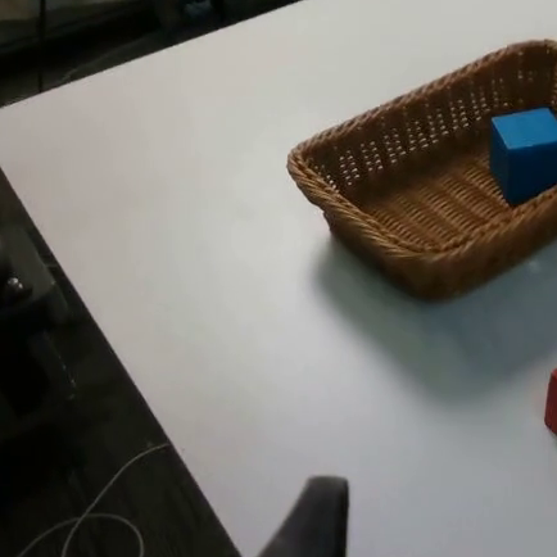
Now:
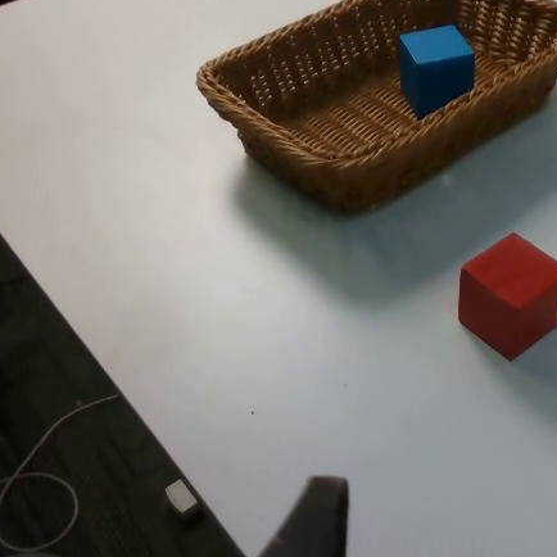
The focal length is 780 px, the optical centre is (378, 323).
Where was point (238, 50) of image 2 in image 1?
[328, 132]
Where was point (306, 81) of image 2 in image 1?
[393, 160]
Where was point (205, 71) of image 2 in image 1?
[296, 154]
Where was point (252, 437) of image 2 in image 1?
hidden
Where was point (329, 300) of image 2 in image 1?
[409, 394]
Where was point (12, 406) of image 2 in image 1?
[86, 444]
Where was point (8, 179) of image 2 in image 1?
[99, 249]
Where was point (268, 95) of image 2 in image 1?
[356, 175]
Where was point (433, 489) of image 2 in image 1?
out of view
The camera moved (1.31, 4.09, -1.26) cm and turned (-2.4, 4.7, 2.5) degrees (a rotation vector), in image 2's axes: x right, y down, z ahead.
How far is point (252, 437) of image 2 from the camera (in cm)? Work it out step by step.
Match in image 1: hidden, so can't triangulate
Estimated depth ≈ 46.5 cm
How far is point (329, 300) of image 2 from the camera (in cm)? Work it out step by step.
Match in image 1: (409, 394)
Lens distortion: small
Corrected for the turn = (409, 394) rotated by (2.4, -4.7, -2.5) degrees = (347, 361)
Disparity in y = 361 − 300 = 61 px
Pixels from centre = 361 − 323 = 38 px
Depth = (focal length × move down − pixels from centre × move ahead) / disparity = (780 × 4.09 − 38 × (-1.26)) / 61 = (3190.2 − (-47.88)) / 61 = 3238.08 / 61 = 53.1 cm
